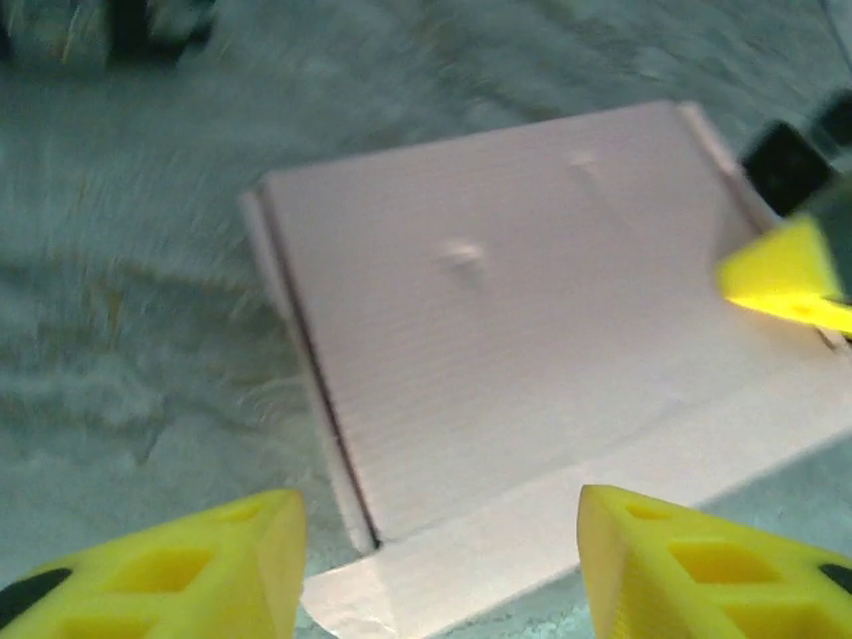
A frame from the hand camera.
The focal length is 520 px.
- What's the depth to the paper box at pixel (515, 332) in millimetres?
= 186
- Left or right of the gripper: the paper box at pixel (515, 332)?
= right
